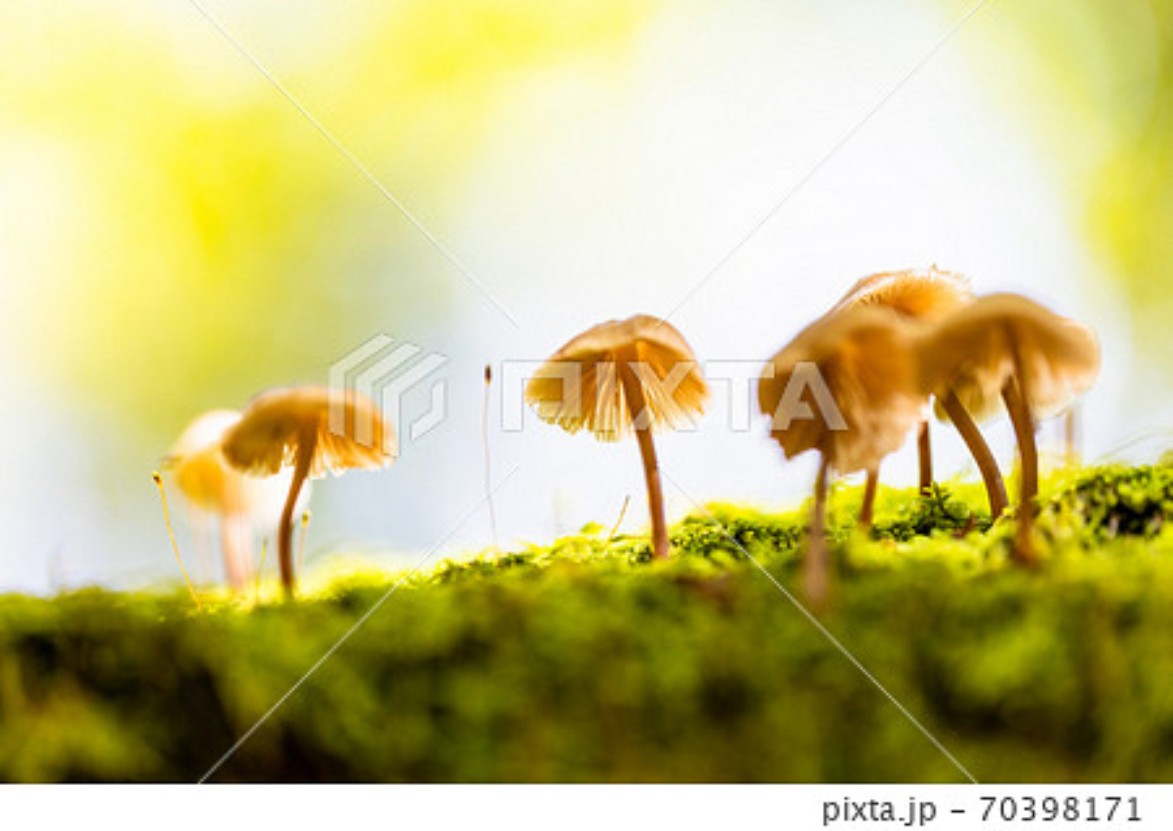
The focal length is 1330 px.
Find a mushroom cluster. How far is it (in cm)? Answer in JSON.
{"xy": [916, 371], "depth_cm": 12.9}
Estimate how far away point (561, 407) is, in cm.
18.2
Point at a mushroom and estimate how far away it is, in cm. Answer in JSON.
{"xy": [845, 405], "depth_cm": 12.9}
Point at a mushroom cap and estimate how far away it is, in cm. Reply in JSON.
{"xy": [600, 384], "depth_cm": 17.8}
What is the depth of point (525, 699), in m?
0.107
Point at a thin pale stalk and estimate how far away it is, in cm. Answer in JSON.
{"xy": [647, 459], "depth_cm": 15.5}
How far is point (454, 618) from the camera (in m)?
0.108
